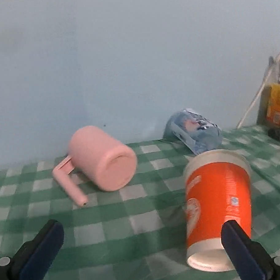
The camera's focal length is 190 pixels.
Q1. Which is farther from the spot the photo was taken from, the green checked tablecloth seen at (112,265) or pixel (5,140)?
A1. Pixel (5,140) is farther.

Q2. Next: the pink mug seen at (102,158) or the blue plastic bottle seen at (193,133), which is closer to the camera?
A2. Pretty sure it's the pink mug.

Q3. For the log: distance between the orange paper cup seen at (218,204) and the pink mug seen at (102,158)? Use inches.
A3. About 5.9 inches apart.

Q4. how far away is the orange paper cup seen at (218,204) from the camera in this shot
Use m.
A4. 0.152 metres from the camera.

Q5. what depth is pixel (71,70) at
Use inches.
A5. Estimated at 12.4 inches.

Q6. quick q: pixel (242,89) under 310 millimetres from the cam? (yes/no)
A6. No.

